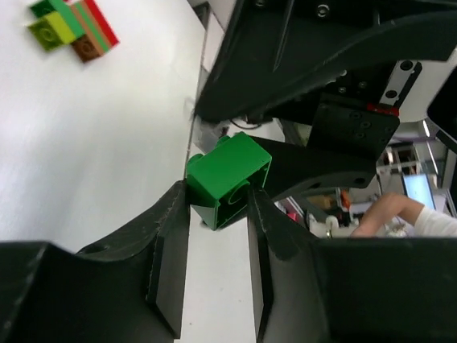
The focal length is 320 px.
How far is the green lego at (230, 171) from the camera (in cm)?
15.1
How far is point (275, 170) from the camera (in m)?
0.210
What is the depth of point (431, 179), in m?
3.071
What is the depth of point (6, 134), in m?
0.292
